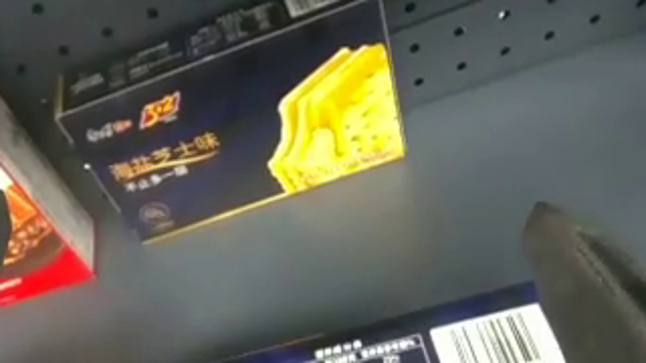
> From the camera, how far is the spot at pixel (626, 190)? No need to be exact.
Approximately 35 cm.
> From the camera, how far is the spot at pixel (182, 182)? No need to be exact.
Approximately 36 cm.
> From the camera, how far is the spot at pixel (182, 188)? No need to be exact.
Approximately 37 cm.
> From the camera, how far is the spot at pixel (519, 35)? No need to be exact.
Approximately 40 cm.
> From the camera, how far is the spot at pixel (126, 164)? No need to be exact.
Approximately 34 cm.
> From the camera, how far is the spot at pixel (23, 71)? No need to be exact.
Approximately 34 cm.
